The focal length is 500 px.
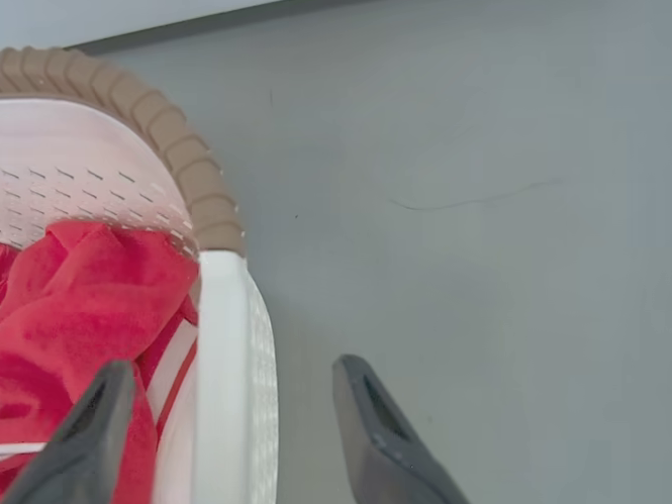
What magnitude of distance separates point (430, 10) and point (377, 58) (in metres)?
0.03

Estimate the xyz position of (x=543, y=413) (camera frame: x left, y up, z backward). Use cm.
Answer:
(-9.3, -7.4, -24.4)

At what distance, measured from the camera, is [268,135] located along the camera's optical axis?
0.912 feet

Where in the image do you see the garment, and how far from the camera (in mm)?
[42,329], 171 mm

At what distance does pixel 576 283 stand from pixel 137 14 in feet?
0.82

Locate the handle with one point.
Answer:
[219,378]

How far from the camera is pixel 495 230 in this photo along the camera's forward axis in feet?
0.87

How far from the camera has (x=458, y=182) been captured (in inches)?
10.65

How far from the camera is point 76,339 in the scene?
0.17m

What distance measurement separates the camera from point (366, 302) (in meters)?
0.26

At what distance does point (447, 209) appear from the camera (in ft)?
0.88

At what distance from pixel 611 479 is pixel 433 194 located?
150mm

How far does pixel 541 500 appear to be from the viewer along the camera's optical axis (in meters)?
0.23

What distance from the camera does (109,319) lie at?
0.18 metres

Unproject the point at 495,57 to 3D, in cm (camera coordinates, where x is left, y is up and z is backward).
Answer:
(-7.9, 9.8, -27.9)

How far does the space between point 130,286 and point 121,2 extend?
0.15m
